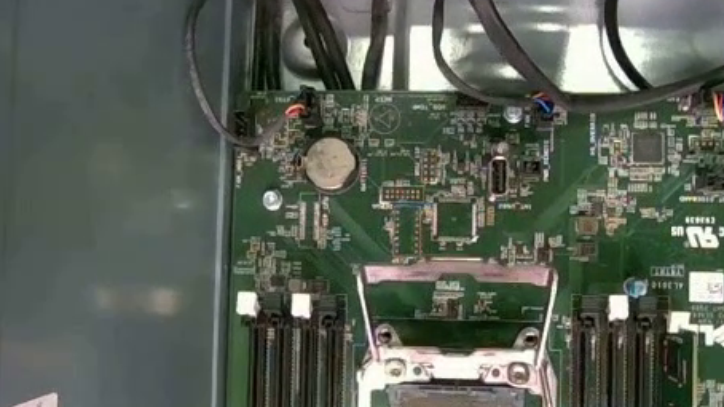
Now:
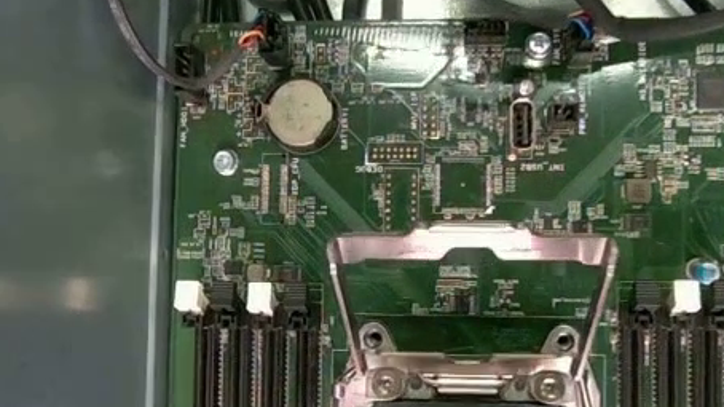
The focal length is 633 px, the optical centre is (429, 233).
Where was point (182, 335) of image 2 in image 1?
[239, 332]
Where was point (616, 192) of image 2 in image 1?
[571, 226]
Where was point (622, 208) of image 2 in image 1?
[576, 238]
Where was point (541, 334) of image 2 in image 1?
[513, 333]
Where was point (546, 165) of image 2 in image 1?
[518, 204]
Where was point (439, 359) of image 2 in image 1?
[435, 352]
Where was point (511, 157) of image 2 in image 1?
[491, 198]
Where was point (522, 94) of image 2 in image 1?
[499, 153]
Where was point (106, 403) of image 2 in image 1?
[188, 382]
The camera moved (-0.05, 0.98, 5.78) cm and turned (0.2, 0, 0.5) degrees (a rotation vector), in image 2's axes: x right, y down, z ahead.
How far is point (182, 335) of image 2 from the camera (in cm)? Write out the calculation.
Same point in image 1: (239, 332)
Lens distortion: small
Without the rotation = (239, 332) rotated by (-0.2, 0, -0.5) degrees = (240, 336)
Disparity in x = 240 - 182 = 58 px
Pixels from centre = 240 - 429 = -189 px
Depth = (focal length × move right - pixels from centre × move ahead) / disparity = (633 × (-0.05) - (-189) × 5.78) / 58 = (-31.65 - (-1092.42)) / 58 = 1060.77 / 58 = 18.3 cm
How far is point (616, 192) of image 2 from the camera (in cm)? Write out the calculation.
Same point in image 1: (571, 226)
Lens distortion: small
Without the rotation = (571, 226) rotated by (-0.2, 0, -0.5) degrees = (571, 227)
Disparity in x = 571 - 616 = -45 px
Pixels from centre = 571 - 429 = 142 px
Depth = (focal length × move right - pixels from centre × move ahead) / disparity = (633 × (-0.05) - 142 × 5.78) / (-45) = (-31.65 - 820.76) / (-45) = -852.41 / (-45) = 18.9 cm
